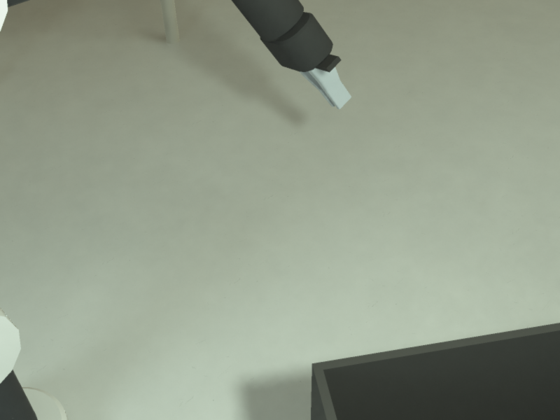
[request] checking depth order, pixel (11, 337) or pixel (139, 39) nearer the camera?
[reply] Closer: pixel (11, 337)
[request] Given pixel (117, 50) and pixel (439, 411), return the one closer to the camera.
[reply] Pixel (439, 411), I think.
[request] the camera and pixel (510, 389) more than 0.8 m apart?
[reply] no
[request] Could you estimate how far pixel (278, 17) is from the camera in meters?
[reply] It's about 0.61 m away.
